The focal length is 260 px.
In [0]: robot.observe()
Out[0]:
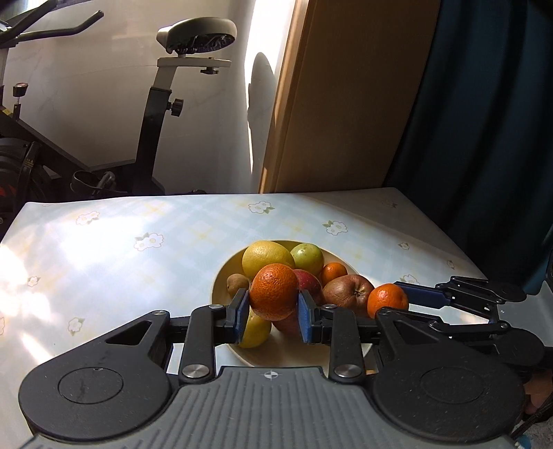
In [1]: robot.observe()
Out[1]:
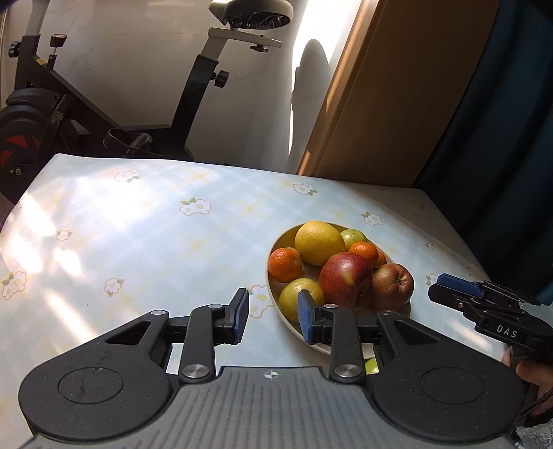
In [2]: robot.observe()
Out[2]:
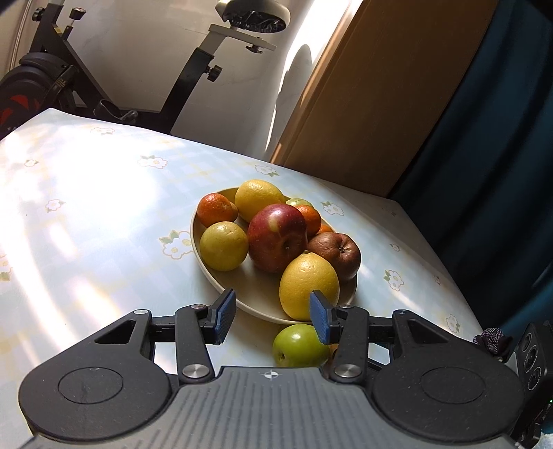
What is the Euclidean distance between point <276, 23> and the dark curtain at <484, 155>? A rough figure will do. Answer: 64 centimetres
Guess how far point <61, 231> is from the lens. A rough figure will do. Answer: 20 centimetres
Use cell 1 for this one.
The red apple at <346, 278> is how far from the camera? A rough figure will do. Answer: 25 centimetres
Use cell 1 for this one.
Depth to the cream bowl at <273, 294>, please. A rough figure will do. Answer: 26 centimetres
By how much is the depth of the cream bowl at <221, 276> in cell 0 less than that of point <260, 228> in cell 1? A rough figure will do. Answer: 7 centimetres
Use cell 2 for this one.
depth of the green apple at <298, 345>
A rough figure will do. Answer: 18 centimetres
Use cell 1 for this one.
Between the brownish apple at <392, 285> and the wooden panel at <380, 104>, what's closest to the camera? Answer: the brownish apple
